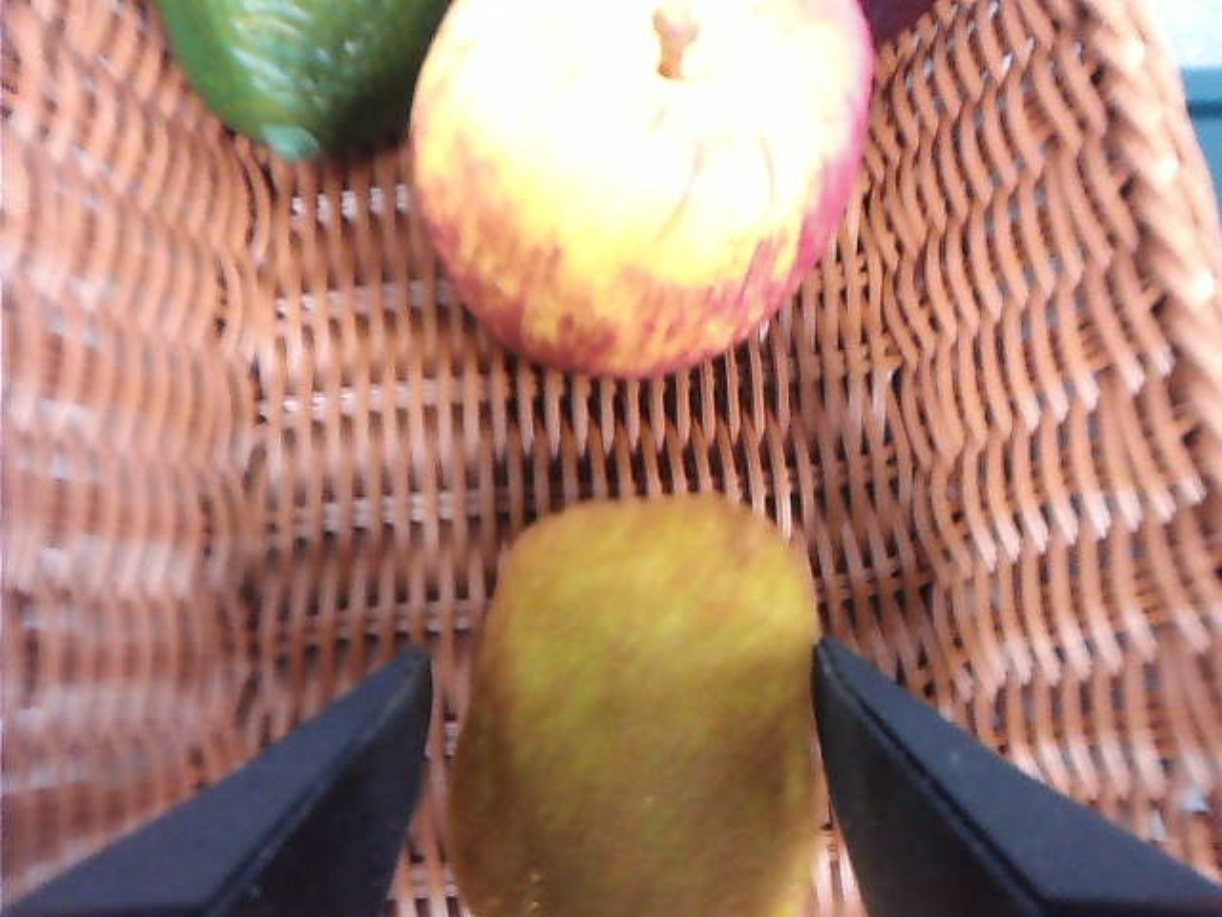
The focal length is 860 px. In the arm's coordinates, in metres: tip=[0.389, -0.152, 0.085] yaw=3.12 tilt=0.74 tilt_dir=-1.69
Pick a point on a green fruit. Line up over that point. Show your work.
Green fruit: at (634, 772)
Going straight down, the gripper lands at: (632, 668)
Gap right in the picture ≈ -0.001 m
Gap up in the picture ≈ -0.014 m
Picture right, in the arm's axes = (cos(yaw), sin(yaw)) = (cos(3.12), sin(3.12)) = (-1.000, 0.022)
Picture up, in the arm's axes = (-sin(yaw), cos(yaw)) = (-0.022, -1.000)
Move = gap right × picture right + gap up × picture up = -0.001 × (-1.000, 0.022) + (-0.014) × (-0.022, -1.000) = (0.001, 0.014) m
Goal = tip + move = (0.389, -0.152) + (0.001, 0.014) = (0.390, -0.138) m
Length of the move = √(0.001² + 0.014²) = 0.014 m
Lined up to begin with (within 0.02 m)? 0.014 < 0.02, so yes
